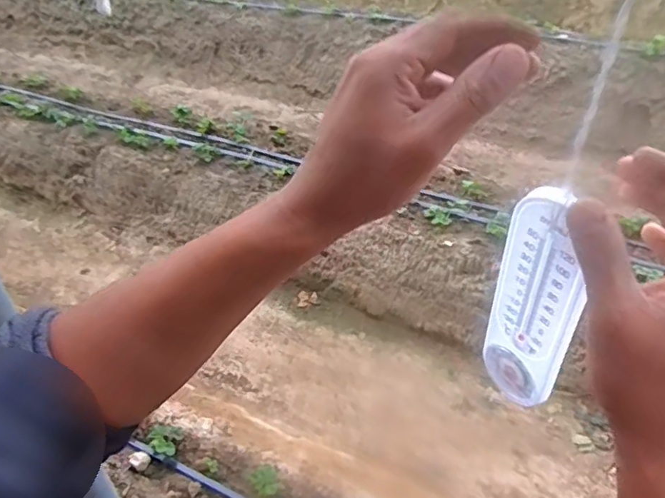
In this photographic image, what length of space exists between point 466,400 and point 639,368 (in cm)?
192.5

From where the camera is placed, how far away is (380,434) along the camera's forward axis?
80.90 inches

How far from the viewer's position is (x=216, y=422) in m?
1.693

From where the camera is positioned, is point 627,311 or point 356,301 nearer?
point 627,311

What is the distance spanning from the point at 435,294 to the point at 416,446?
59.5cm

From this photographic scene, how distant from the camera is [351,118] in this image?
307mm

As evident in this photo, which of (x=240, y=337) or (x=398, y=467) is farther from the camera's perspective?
(x=240, y=337)

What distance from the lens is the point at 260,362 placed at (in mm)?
2199

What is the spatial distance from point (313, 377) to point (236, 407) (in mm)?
326

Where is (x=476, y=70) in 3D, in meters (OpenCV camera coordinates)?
(0.074, -0.092, 0.300)

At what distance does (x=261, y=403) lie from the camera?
6.861 feet

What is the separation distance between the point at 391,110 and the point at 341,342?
6.751 feet

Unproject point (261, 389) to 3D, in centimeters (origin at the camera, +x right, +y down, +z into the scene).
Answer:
(-27.0, 53.0, 214.5)

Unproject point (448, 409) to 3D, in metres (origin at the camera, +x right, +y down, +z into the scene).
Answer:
(0.418, 0.583, 2.116)

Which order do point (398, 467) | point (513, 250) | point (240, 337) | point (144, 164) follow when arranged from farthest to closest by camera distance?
point (144, 164)
point (240, 337)
point (398, 467)
point (513, 250)

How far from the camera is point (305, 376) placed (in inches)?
86.35

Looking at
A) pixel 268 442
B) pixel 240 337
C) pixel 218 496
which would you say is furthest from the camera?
pixel 240 337

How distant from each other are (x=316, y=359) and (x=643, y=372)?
1993 millimetres

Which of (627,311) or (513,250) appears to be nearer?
(627,311)

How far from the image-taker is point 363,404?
6.963 feet

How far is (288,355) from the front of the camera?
88.55 inches

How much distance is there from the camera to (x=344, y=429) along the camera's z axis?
80.41 inches

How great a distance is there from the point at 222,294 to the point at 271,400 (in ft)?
6.076
